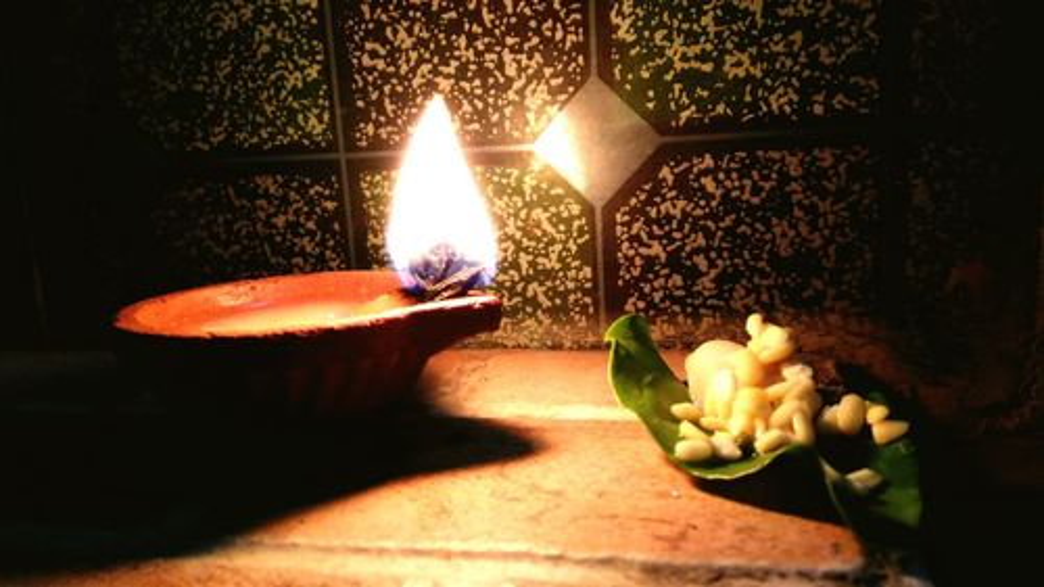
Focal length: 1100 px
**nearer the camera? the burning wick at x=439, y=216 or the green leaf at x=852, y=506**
green leaf

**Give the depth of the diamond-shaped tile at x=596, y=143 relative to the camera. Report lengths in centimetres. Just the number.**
30.1

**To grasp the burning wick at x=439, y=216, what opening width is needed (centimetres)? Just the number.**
2.4

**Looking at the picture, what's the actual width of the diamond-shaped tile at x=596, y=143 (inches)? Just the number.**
1.1

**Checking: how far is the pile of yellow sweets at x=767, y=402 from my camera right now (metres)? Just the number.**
0.217

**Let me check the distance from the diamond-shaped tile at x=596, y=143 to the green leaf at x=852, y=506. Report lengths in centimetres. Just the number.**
13.5

